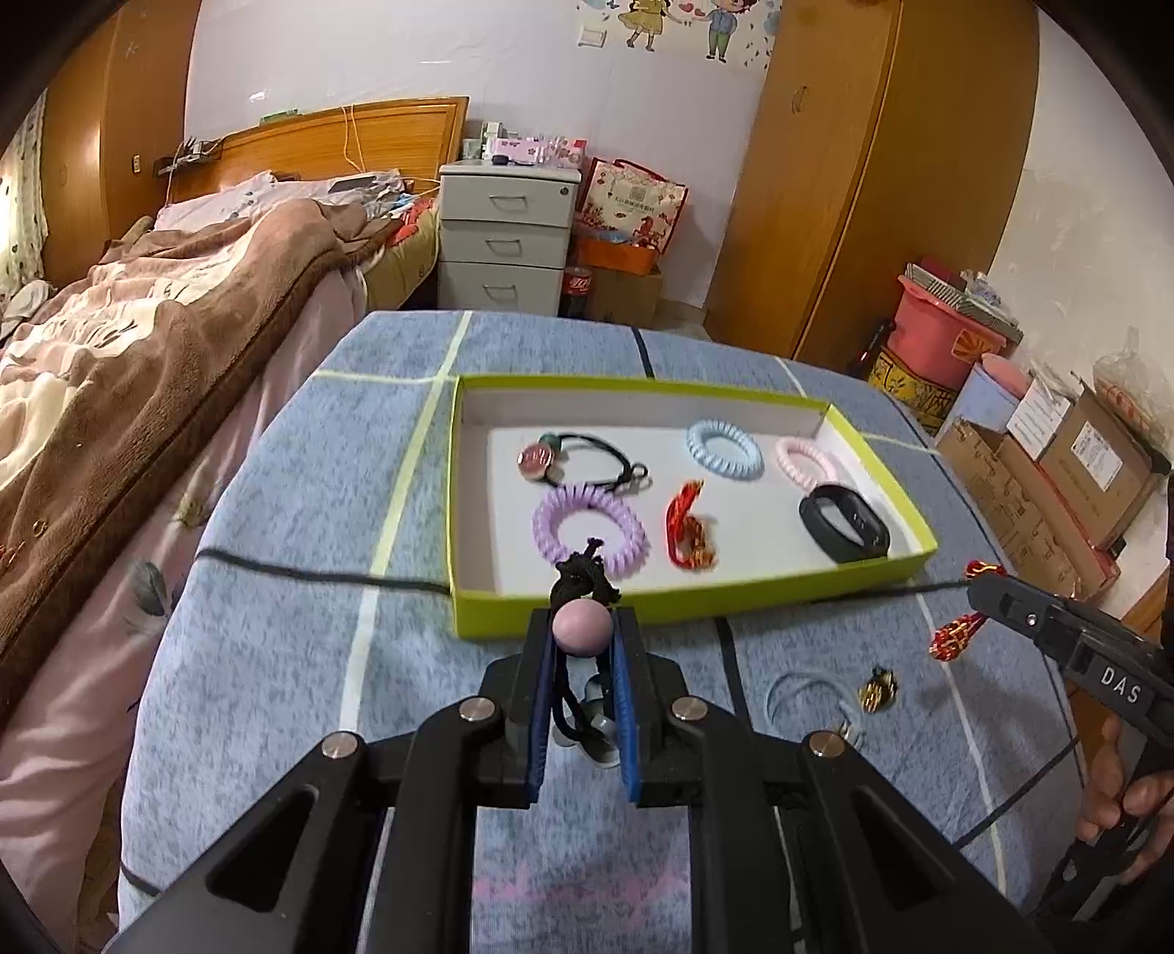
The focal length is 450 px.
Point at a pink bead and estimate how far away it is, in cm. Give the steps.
Pixel: (580, 627)
Endpoints: (552, 627), (612, 627)
Size in pixels = 612 - 552 = 60 px
Physical size ≈ 1.4 cm
Distance from the camera = focal length * physical size / size in pixels = 450 * 1.4 / 60 = 10.5 cm
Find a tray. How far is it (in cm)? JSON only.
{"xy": [768, 561], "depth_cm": 22.7}
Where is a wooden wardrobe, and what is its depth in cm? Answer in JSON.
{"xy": [878, 203], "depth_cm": 71.0}
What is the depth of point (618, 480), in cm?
23.9
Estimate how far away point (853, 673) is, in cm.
18.6
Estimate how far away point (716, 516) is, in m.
0.24
